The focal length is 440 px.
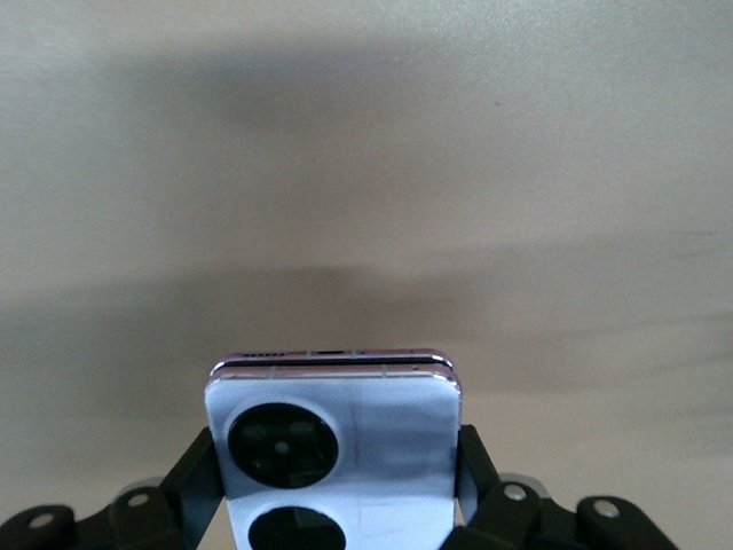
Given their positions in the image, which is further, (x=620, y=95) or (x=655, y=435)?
(x=655, y=435)

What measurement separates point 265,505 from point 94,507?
25.0 centimetres

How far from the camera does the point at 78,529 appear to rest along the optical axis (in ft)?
0.34

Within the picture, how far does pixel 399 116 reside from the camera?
181 millimetres

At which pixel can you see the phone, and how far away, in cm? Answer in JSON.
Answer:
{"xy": [336, 452], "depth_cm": 13.1}

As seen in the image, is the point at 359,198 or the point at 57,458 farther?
the point at 57,458

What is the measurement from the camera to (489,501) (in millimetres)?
106

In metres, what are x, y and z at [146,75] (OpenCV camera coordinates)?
(-0.090, -0.081, 0.177)

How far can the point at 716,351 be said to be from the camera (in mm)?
229

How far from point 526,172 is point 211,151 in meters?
0.14

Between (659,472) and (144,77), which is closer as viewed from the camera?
(144,77)

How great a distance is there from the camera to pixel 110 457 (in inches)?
11.22

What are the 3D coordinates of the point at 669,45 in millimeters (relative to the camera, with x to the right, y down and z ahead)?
(113, -87, 165)

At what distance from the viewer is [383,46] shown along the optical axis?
0.555 ft

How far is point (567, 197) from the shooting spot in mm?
194

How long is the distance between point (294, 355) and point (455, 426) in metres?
0.05

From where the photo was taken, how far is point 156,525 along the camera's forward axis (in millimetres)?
97

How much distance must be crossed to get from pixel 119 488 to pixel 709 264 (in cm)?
37.4
